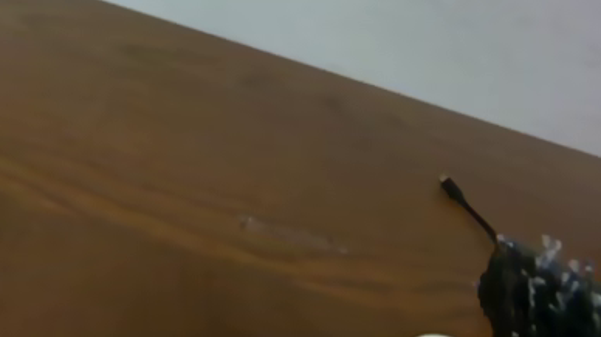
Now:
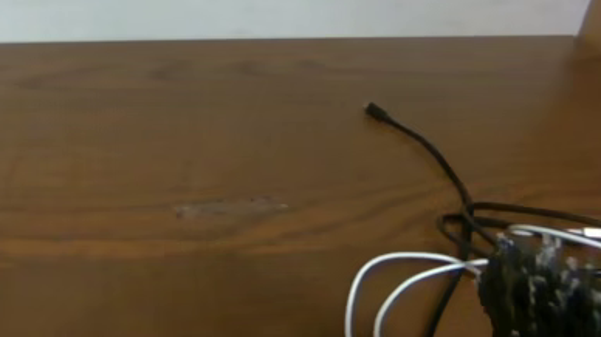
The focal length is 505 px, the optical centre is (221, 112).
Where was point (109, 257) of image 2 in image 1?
[168, 241]
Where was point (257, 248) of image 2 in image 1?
[310, 283]
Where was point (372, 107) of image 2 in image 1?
[449, 183]
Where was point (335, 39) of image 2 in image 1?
[423, 104]
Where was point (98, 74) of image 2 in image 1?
[192, 63]
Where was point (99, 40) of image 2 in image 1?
[199, 31]
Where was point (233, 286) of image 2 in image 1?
[279, 312]
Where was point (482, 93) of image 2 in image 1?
[561, 207]
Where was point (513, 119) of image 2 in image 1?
[588, 245]
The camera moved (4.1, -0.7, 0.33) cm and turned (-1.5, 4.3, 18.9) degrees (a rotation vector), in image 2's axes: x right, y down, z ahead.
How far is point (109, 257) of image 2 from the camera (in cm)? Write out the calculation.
In image 1: (168, 241)
Lens distortion: small
Without the rotation = (168, 241) rotated by (1.5, -4.3, -18.9) degrees = (173, 245)
Parallax in x = 173 - 109 = 64 px
Pixels from centre = 173 - 221 = -48 px
Depth = (focal length * move right - pixels from centre * move ahead) / parallax = (505 * 4.1 - (-48) * 0.33) / 64 = (2070.5 - (-15.84)) / 64 = 2086.34 / 64 = 32.6 cm
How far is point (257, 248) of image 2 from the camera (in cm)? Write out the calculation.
In image 1: (310, 283)
Lens distortion: small
Without the rotation = (310, 283) rotated by (1.5, -4.3, -18.9) degrees = (319, 235)
Parallax in x = 319 - 257 = 62 px
Pixels from centre = 319 - 221 = 98 px
Depth = (focal length * move right - pixels from centre * move ahead) / parallax = (505 * 4.1 - 98 * 0.33) / 62 = (2070.5 - 32.34) / 62 = 2038.16 / 62 = 32.9 cm
